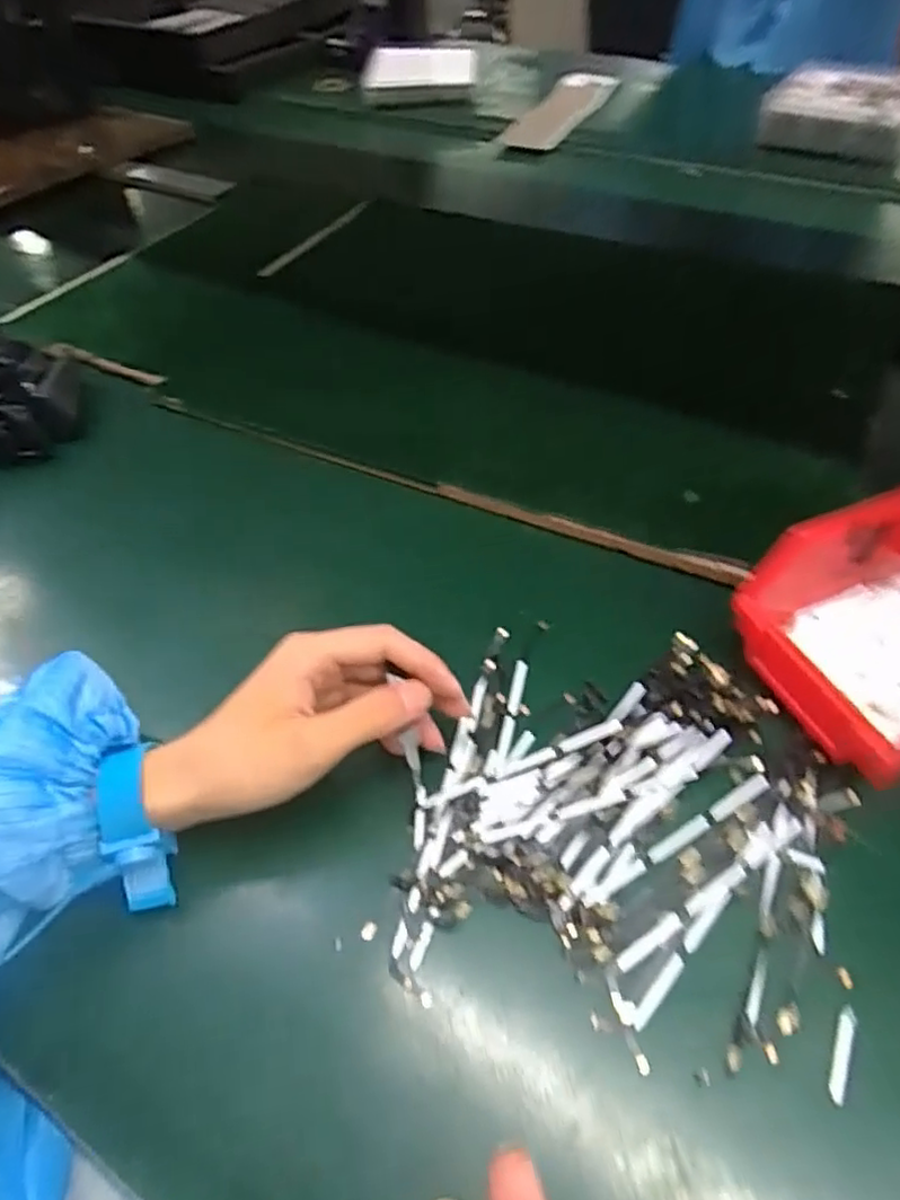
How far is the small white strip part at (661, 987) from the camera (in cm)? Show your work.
Endpoints: (681, 956), (634, 1027)
Physical span ≈ 3.3 cm
Span in pixels = √((681 − 634)² + (1027 − 956)²) = 85 px
Focal length ≈ 710 px
Distance from the camera = focal length × physical span / span in pixels = 710 × 3.3 / 85 = 27.6 cm
